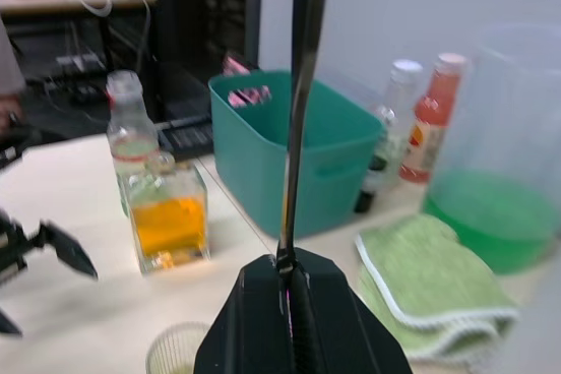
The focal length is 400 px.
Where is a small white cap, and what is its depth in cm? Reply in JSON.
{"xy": [404, 71], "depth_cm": 53.3}
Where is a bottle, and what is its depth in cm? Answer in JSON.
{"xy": [434, 107], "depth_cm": 58.3}
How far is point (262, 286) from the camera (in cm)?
7.6
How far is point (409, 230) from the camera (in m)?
0.483
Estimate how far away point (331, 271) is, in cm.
8.1
